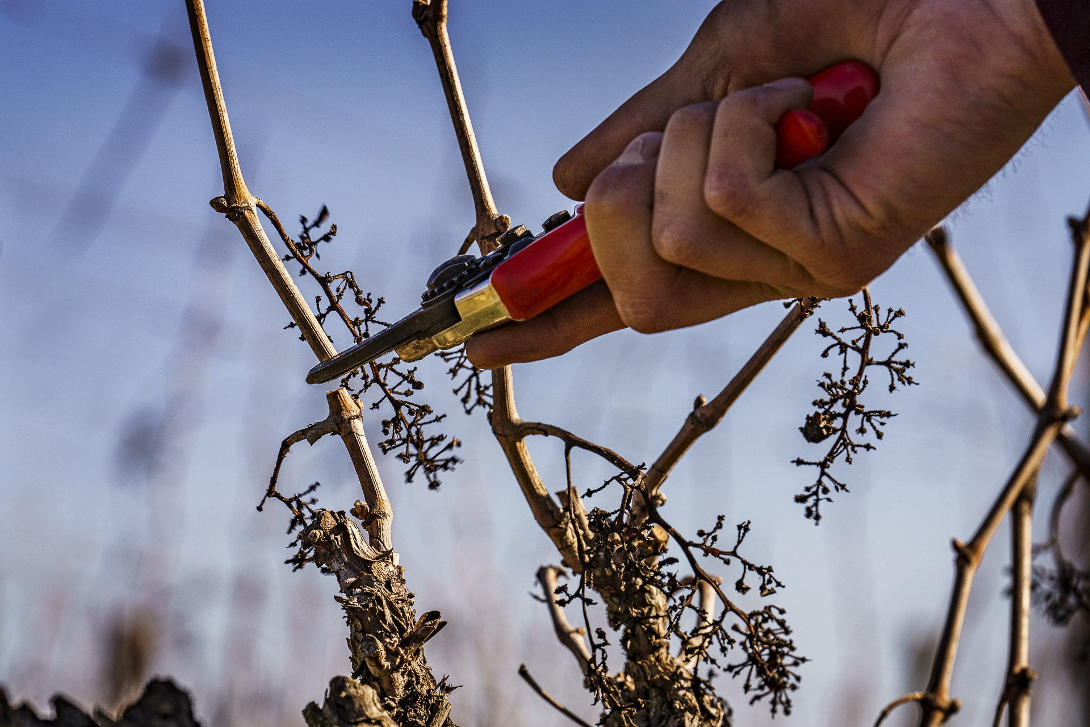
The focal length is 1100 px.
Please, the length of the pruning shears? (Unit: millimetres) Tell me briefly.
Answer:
Roughly 199mm at its longest.
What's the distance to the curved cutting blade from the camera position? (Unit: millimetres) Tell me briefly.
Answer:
Estimated at 351mm.
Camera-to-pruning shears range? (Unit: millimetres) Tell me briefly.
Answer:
Somewhere near 334mm.
